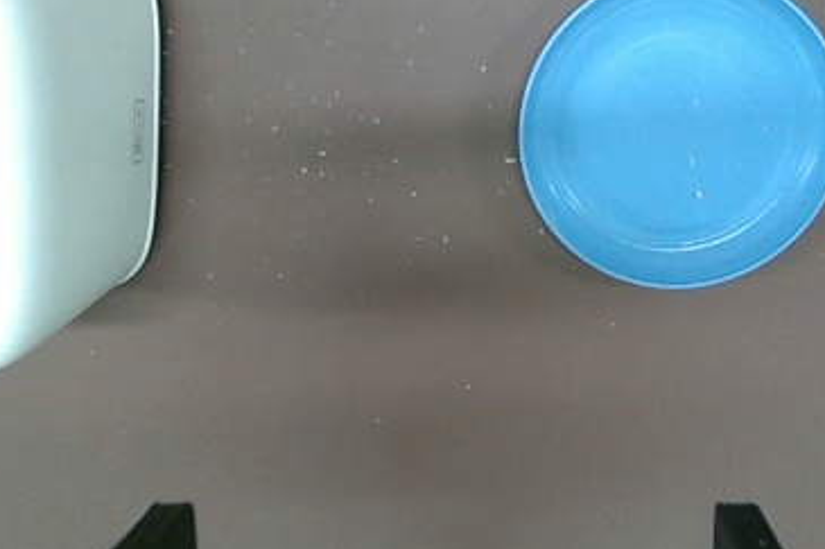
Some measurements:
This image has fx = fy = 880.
For a straight-on approach to the blue plate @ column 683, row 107, shift the end effector 4.5 inches to the right and 3.1 inches up.
In the gripper's forward direction, the gap from the tips to the blue plate measures 15.3 inches.
